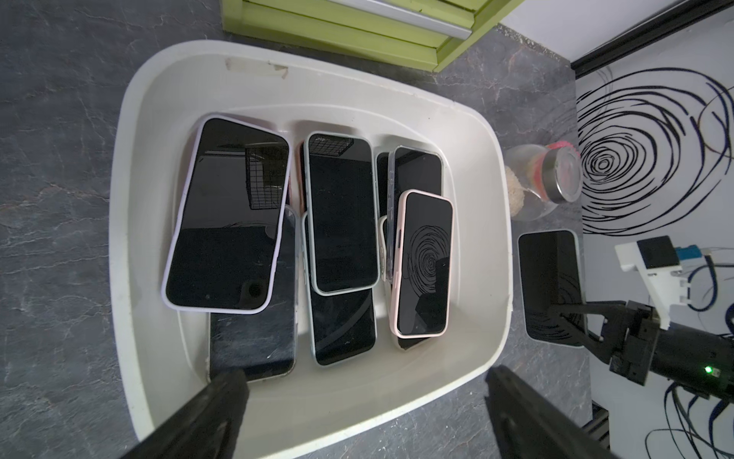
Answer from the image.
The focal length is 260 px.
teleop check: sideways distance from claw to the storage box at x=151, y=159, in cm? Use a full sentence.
The lateral shift required before the jaws line up with the storage box at x=151, y=159 is 14.1 centimetres left.
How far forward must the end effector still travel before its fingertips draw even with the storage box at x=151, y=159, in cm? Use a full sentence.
Ignoring sideways offset, the storage box at x=151, y=159 is ahead of the fingertips along the gripper's axis by 11.0 centimetres.
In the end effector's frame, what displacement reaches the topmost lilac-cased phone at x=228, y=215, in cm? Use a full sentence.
The gripper-frame move from the fingertips to the topmost lilac-cased phone at x=228, y=215 is 11.1 centimetres left, 0.5 centimetres up and 13.1 centimetres forward.
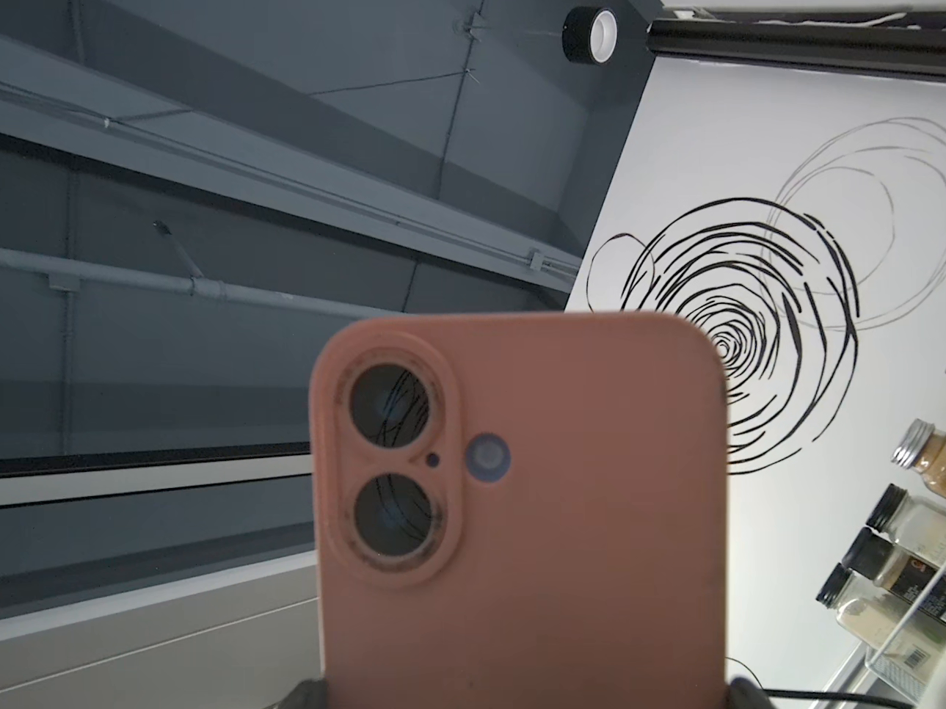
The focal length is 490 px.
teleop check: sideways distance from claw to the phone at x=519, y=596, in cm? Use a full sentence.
The lateral shift required before the jaws line up with the phone at x=519, y=596 is 0.1 centimetres left.
